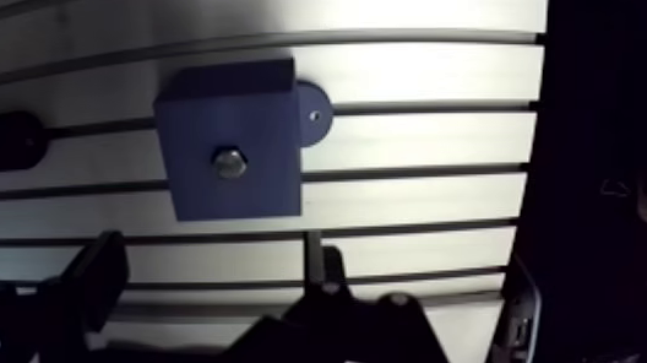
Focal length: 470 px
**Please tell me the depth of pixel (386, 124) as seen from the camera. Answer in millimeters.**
Pixel (386, 124) sits about 320 mm away.

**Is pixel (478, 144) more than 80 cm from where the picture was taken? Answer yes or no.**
No.

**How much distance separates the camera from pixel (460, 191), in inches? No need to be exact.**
I'd estimate 14 in.

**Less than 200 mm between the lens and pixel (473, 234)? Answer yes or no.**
No.

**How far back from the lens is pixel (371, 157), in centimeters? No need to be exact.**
Somewhere near 33 cm.

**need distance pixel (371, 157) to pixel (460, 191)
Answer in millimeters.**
It's about 77 mm.

